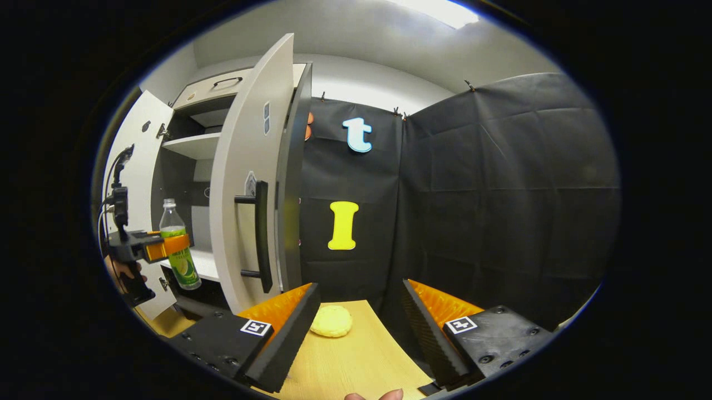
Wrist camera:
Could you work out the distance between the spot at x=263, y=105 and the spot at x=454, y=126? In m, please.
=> Approximately 0.970 metres.
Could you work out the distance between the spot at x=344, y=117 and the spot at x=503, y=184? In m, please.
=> Approximately 1.043 metres.
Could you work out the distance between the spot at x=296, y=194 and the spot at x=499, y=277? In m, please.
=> Approximately 0.893 metres.
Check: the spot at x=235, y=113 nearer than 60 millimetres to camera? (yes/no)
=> No.
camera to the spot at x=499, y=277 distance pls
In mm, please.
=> Approximately 512 millimetres.
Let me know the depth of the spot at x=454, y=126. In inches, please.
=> Approximately 31.8 inches.
